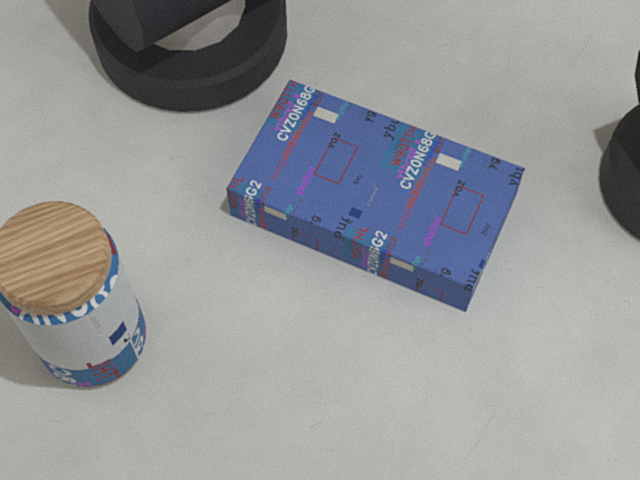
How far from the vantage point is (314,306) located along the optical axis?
2.142 feet

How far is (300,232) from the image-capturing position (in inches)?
25.88

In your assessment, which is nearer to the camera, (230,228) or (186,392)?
(186,392)

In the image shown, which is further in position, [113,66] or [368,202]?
[113,66]

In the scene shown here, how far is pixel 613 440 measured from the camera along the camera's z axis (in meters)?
0.612

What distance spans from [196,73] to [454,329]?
9.54 inches

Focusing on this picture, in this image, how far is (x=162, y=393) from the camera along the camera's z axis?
2.055 feet

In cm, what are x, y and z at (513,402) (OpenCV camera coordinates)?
(11.7, 9.8, 62.3)

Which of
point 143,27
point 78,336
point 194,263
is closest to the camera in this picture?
point 78,336

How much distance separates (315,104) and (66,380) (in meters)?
0.237

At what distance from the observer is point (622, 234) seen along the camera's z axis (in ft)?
2.218

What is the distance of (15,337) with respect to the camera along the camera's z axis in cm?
64.4

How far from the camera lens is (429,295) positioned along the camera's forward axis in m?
0.652

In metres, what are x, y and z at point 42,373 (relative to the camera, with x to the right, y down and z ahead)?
(-0.171, 0.082, 0.633)

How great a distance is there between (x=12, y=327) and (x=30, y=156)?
0.415ft

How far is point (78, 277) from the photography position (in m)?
0.527

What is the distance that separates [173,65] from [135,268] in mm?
142
